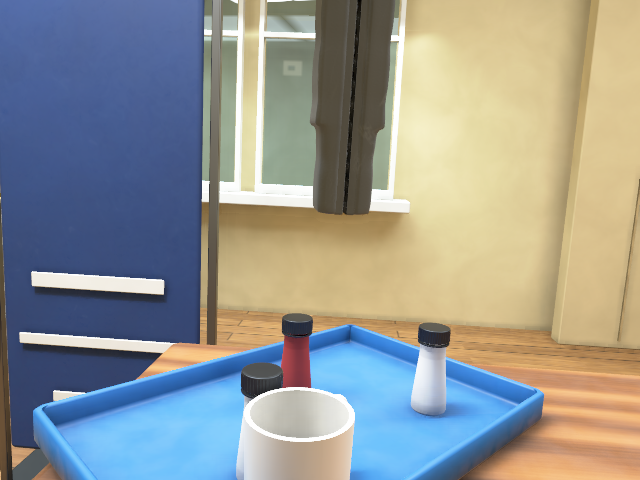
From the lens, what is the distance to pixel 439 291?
133.06 inches

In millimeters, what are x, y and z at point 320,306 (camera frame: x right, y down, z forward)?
(3, 453, 3453)

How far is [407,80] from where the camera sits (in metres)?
3.203

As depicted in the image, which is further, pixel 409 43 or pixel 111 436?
pixel 409 43

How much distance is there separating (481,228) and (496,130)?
0.628 m

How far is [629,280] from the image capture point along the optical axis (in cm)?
301.5

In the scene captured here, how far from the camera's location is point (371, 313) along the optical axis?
3.435m

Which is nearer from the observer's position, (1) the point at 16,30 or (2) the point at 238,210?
(1) the point at 16,30

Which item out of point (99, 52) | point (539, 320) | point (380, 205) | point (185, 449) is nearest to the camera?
point (185, 449)

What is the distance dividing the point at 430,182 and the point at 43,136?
8.016ft

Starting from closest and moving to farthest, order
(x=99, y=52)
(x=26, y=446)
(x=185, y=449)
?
(x=185, y=449), (x=99, y=52), (x=26, y=446)

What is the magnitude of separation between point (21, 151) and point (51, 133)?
0.314 ft

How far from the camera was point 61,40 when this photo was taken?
1262 millimetres

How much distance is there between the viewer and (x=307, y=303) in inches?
136.09

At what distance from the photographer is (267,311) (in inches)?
137.22

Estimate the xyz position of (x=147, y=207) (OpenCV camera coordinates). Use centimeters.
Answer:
(-44.4, -8.4, 130.7)

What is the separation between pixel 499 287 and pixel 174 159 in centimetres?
263.3

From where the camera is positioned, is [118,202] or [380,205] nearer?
[118,202]

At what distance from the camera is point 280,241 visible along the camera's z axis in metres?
3.409

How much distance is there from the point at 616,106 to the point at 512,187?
0.719 meters

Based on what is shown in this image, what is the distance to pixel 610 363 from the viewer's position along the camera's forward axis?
111.34 inches

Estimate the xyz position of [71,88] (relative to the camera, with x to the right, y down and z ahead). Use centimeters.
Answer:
(-62.6, -38.1, 127.7)

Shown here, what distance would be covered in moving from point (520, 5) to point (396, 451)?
3289 millimetres
